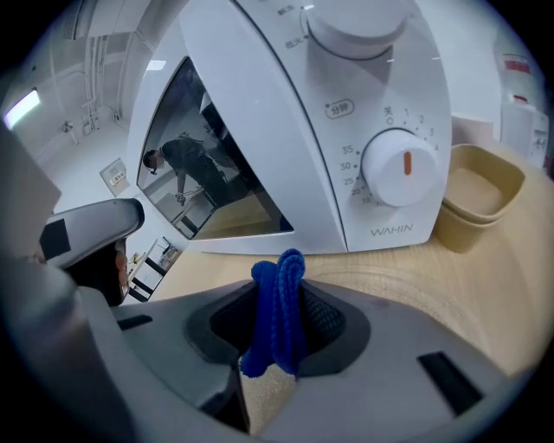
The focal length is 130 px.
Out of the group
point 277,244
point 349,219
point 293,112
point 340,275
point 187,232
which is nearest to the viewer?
point 293,112

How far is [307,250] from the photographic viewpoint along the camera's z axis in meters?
0.138

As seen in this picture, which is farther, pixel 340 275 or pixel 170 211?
pixel 170 211

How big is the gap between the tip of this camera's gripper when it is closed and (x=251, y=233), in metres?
0.066

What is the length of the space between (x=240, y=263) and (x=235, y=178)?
0.509 ft

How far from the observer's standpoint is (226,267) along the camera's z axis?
8.61 inches

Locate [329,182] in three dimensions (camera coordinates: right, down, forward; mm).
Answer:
(32, -23, 80)

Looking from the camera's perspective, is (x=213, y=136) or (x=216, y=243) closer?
(x=213, y=136)

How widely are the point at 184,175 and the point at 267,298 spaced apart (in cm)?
14.7

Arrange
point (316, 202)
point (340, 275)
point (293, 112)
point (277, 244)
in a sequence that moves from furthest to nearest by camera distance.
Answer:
point (277, 244) > point (340, 275) > point (316, 202) > point (293, 112)

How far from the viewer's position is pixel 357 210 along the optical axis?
0.087 m

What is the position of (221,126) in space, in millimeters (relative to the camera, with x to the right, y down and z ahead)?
(-40, -63, 76)

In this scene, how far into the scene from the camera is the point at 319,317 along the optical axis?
2.69 inches

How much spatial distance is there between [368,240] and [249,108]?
0.126 metres

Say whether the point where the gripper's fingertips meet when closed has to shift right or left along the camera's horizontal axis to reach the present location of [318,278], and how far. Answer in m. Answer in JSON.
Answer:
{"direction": "right", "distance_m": 0.049}

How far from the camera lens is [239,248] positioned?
0.195 meters

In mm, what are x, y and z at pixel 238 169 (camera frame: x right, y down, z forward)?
(-32, -39, 98)

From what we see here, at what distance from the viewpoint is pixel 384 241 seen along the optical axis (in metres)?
0.098

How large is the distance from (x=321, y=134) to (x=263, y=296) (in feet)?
0.378

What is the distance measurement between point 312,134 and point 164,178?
0.610 feet

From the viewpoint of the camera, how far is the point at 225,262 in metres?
0.232

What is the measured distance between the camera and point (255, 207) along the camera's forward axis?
123 millimetres

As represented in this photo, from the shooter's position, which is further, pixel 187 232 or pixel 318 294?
pixel 187 232

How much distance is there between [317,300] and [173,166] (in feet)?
0.604

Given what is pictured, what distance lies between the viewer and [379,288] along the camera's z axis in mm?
94

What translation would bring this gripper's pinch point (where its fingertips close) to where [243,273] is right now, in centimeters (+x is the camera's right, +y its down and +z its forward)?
(-4.7, 3.2, 8.2)

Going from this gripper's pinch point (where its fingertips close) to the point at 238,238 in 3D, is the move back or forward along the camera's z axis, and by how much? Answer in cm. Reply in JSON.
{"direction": "forward", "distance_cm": 6.6}
